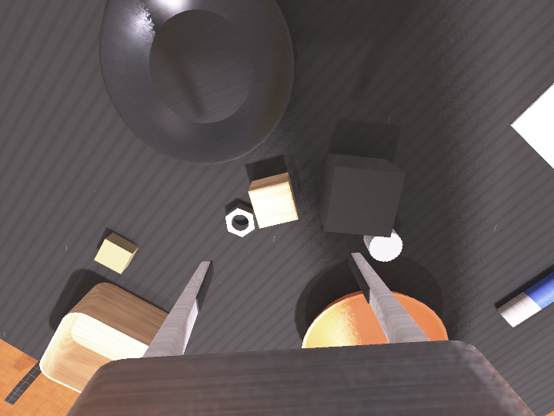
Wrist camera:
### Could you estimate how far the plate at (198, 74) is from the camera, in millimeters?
265 millimeters

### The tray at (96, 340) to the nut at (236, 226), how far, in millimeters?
226 millimeters

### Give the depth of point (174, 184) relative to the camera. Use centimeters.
30.3 centimeters

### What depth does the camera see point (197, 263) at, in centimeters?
33.2 centimeters

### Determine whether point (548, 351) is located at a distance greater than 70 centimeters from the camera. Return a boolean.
false

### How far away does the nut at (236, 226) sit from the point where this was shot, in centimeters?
30.9 centimeters

